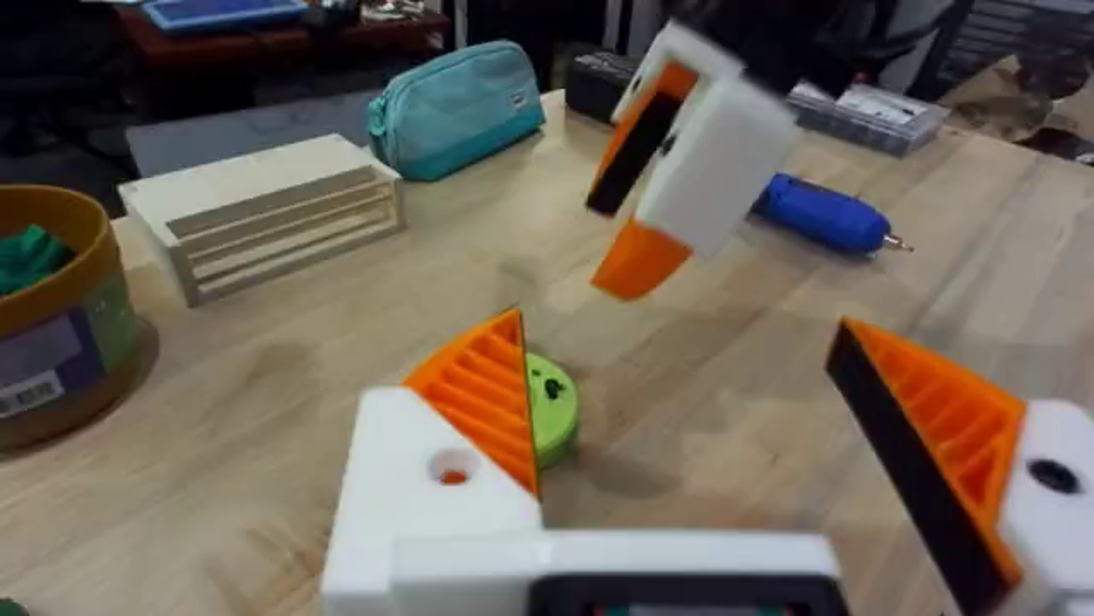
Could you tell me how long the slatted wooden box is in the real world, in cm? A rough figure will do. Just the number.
18
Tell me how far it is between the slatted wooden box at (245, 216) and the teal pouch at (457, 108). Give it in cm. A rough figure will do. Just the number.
25
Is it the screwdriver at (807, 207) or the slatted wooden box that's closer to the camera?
slatted wooden box
